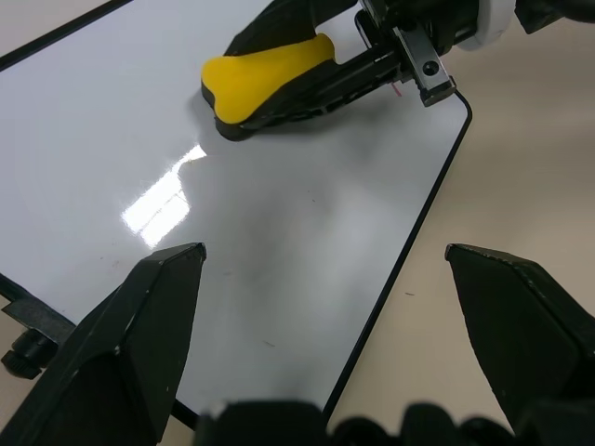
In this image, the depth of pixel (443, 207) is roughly 0.230 m.
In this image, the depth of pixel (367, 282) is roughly 0.191 m.
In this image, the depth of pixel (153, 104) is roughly 0.167 m.
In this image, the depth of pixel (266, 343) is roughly 0.158 m.
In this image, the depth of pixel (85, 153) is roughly 0.147 m.
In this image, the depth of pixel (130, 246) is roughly 0.145 m.
